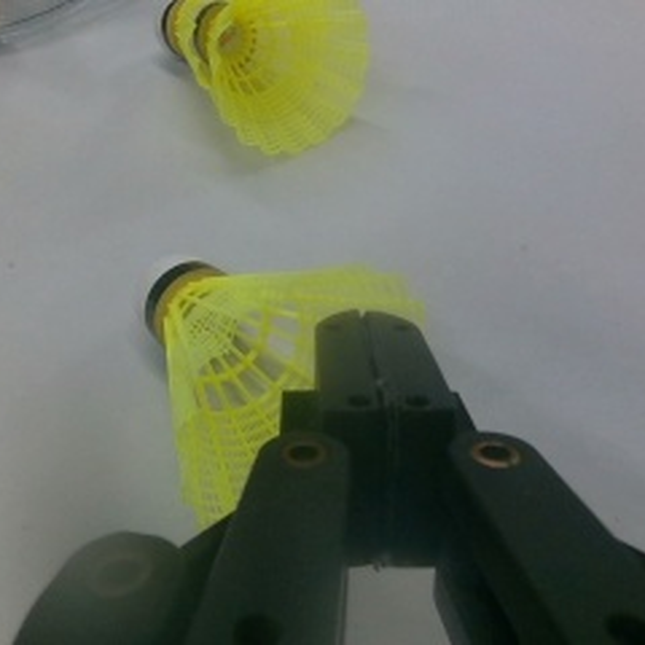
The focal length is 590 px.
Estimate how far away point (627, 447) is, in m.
0.148
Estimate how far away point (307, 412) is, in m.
0.091
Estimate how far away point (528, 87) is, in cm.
25.0
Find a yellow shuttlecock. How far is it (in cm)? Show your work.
Pixel: (275, 52)
Opposite edges: (194, 76), (364, 76)
Apparent span = 364 − 194 = 170 px
Actual span ≈ 6.6 cm
Depth = focal length × actual span ÷ apparent span = 590 × 6.6 ÷ 170 = 22.9 cm
